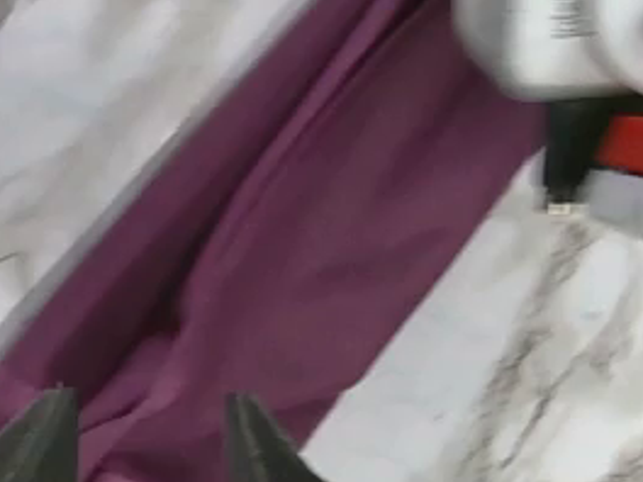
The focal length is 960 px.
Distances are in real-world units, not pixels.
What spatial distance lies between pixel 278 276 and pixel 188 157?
0.130 ft

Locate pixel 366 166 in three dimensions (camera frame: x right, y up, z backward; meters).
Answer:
(0.012, 0.020, -0.270)

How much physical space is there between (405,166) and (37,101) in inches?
4.11

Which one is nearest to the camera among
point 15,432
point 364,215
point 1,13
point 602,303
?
point 15,432

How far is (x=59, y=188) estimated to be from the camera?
0.240 meters

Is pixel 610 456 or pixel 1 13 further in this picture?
pixel 610 456

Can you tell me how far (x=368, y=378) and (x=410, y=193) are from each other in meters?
0.060

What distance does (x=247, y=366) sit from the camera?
0.832ft

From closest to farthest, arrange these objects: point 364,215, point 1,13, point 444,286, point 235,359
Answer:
point 1,13 → point 235,359 → point 364,215 → point 444,286

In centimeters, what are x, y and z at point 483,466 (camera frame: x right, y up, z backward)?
(5.4, -7.6, -32.7)

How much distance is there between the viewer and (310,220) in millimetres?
258

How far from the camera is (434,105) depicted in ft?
0.918

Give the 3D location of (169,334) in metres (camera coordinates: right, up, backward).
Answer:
(-0.039, -0.024, -0.243)

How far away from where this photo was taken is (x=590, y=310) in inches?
13.48

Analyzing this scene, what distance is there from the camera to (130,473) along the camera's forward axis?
23.3 centimetres

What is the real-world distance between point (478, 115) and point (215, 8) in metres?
0.083

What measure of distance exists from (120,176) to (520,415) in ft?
0.540

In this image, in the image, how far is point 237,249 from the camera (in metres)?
0.245

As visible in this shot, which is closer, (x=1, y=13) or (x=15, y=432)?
(x=15, y=432)

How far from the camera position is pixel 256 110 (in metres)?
0.255

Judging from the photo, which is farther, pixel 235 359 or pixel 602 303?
pixel 602 303

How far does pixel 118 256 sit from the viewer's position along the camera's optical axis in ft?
0.789

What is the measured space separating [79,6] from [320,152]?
73 millimetres
